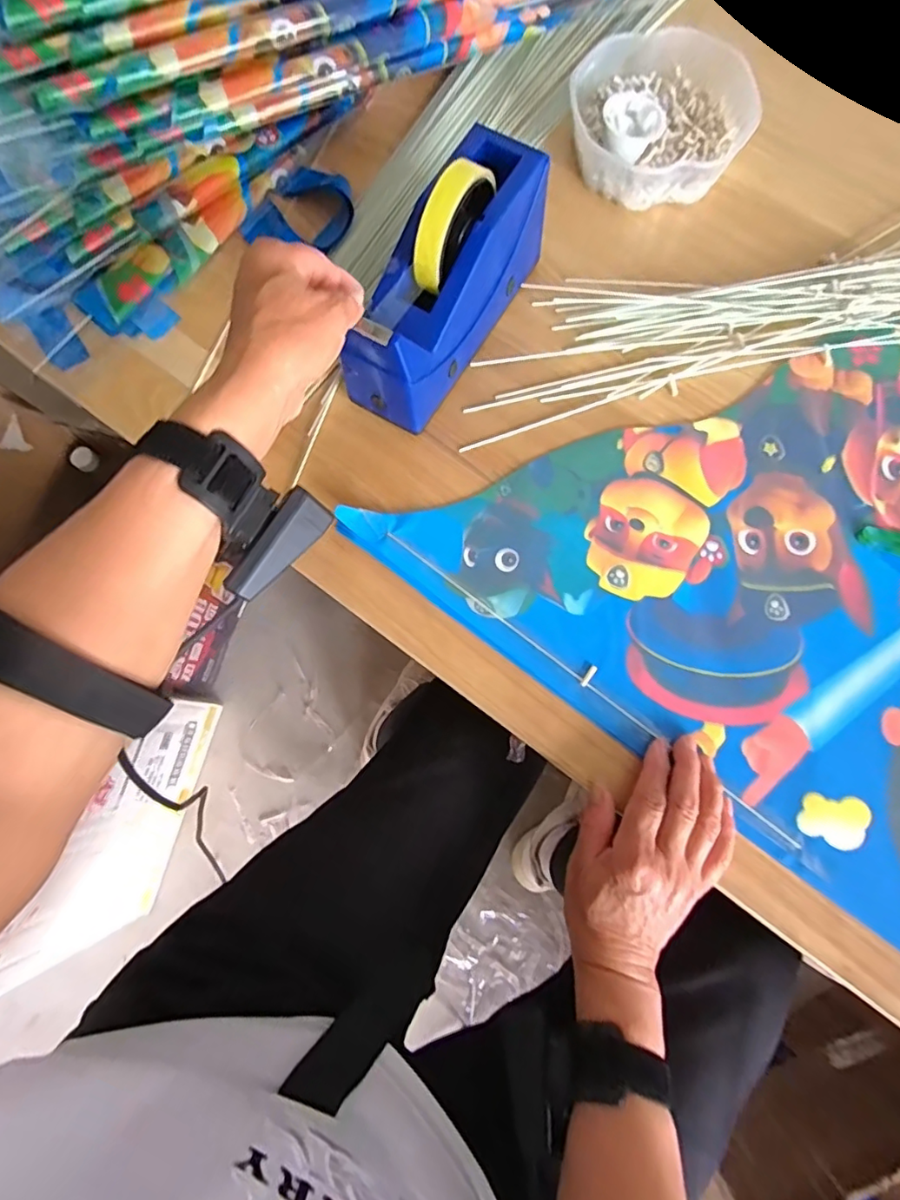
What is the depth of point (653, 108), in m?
0.466
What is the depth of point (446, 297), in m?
0.375
